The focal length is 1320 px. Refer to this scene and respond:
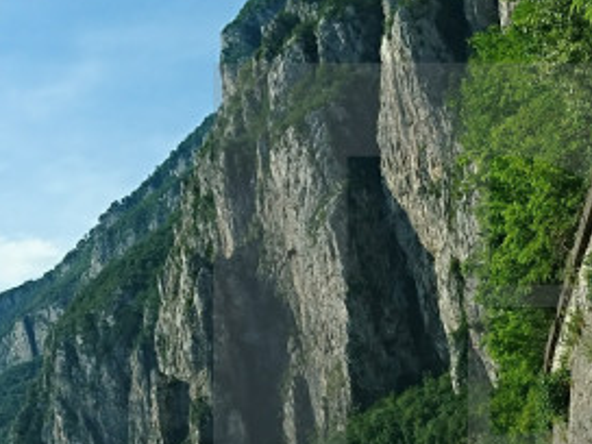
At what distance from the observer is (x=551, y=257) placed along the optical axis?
1659 inches

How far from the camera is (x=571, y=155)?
39170mm

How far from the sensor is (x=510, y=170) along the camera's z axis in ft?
138

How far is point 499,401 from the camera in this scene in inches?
2168
